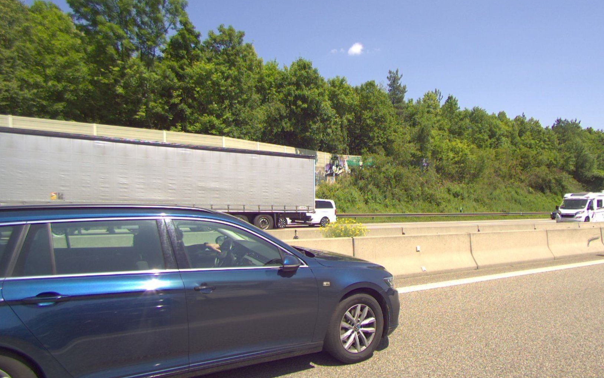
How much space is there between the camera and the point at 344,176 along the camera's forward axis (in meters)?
42.8

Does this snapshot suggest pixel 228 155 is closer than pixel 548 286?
No

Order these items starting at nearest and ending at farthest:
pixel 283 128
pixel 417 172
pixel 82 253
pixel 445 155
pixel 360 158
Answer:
pixel 82 253
pixel 283 128
pixel 360 158
pixel 417 172
pixel 445 155

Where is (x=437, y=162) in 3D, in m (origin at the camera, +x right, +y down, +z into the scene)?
(19.10, -3.67, 51.23)

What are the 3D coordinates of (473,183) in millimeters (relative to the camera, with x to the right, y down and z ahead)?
(25057, -779, 52832)

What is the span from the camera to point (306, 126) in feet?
119

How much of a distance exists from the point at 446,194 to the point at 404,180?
33.2 ft

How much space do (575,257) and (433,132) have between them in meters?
44.7

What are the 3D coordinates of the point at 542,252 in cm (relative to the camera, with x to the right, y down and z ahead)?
(678, 172, 1007)

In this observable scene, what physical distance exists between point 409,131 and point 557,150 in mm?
40442

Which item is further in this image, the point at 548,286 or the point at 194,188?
the point at 194,188

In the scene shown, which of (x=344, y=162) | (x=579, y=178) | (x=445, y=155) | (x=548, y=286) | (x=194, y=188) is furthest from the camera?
(x=579, y=178)

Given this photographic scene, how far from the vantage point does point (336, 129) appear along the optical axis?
4203 cm

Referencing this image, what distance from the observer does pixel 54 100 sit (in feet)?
85.9

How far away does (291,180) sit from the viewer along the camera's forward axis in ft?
62.2

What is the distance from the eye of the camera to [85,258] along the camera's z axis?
3.56 metres

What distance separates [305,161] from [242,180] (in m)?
3.78

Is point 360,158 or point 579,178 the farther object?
point 579,178

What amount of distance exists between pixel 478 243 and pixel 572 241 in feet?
15.8

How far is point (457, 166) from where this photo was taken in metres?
53.1

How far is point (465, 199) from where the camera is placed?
49.2m

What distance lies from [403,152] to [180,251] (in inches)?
1787

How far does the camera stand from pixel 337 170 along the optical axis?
44.0m
